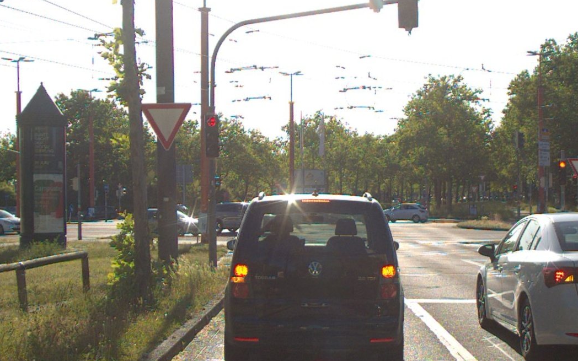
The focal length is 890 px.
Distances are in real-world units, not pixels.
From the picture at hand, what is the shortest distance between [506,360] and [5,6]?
17477mm

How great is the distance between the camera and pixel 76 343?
27.1 ft

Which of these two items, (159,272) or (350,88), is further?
(350,88)

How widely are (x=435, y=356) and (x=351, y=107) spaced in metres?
28.1

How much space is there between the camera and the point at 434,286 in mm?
17264

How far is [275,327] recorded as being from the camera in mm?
7856

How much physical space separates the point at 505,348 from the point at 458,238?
31943 mm

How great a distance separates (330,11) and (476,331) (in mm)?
8454

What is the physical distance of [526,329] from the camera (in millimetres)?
9294

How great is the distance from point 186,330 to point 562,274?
168 inches

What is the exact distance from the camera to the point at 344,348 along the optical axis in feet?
26.8

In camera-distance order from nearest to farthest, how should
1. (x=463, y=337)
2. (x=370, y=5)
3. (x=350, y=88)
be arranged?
(x=463, y=337), (x=370, y=5), (x=350, y=88)

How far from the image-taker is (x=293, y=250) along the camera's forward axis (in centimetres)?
965

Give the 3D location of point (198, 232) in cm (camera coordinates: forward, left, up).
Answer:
(4011, 405, -223)

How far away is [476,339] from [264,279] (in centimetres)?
344

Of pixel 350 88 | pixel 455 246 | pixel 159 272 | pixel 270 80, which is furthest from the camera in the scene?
pixel 455 246

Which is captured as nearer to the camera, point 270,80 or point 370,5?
point 370,5

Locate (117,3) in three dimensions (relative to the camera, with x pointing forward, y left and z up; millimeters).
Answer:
(12619, 2397, 2366)

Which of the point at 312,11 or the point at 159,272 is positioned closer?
the point at 159,272

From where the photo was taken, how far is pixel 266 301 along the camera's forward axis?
7.96 meters

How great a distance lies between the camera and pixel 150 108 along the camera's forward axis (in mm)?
14527

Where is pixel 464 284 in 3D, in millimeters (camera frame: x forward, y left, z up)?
(17713, -3525, -1998)

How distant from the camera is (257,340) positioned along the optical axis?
7.96 metres
